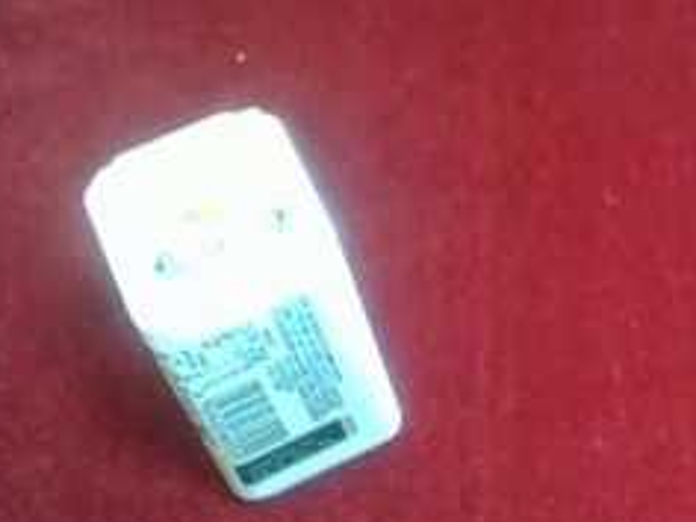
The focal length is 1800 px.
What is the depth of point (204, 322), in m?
0.342
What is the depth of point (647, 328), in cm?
42.2
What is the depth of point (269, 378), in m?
0.364
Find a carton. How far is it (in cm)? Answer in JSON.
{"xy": [246, 302], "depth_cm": 34.3}
